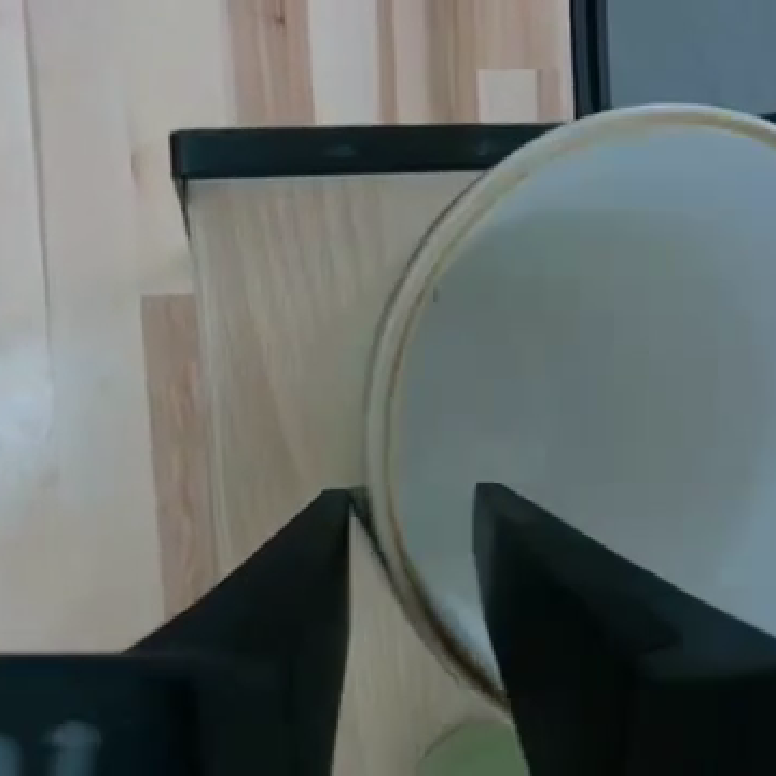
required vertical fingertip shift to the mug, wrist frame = up: 0.018 meters
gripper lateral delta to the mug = right: 0.049 meters
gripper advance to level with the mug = 0.027 meters
